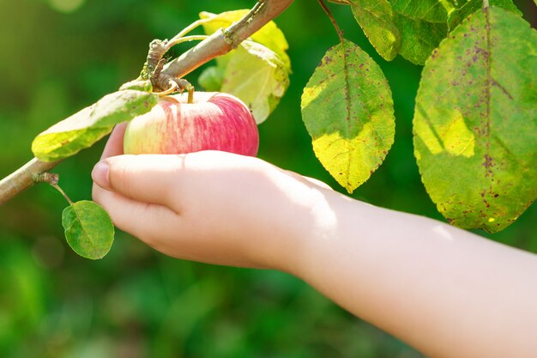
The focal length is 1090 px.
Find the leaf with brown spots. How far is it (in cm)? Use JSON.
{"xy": [480, 122], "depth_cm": 46.0}
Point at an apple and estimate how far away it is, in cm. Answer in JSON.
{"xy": [194, 126], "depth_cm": 57.6}
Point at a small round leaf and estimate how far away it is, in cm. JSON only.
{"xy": [88, 229], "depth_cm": 51.2}
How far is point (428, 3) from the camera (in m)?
0.505
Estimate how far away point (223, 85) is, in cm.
62.2
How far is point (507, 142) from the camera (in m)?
0.458
